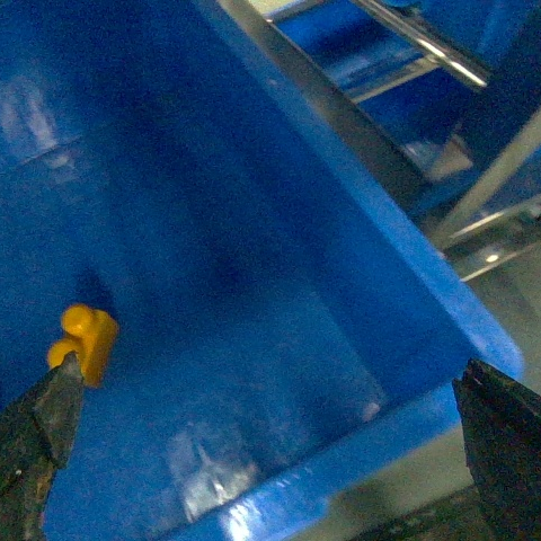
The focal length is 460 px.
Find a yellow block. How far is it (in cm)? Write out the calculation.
Location: (86, 342)
Opposite edges: (63, 336), (110, 354)
Size in the image = sqrt((110 - 63)^2 + (354 - 336)^2) = 50 px
Physical size: about 4.4 cm
Distance = focal length * physical size / size in the image = 460 * 4.4 / 50 = 40.5 cm
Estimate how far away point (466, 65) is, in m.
0.573
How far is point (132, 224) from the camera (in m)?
0.489
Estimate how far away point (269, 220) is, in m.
0.453
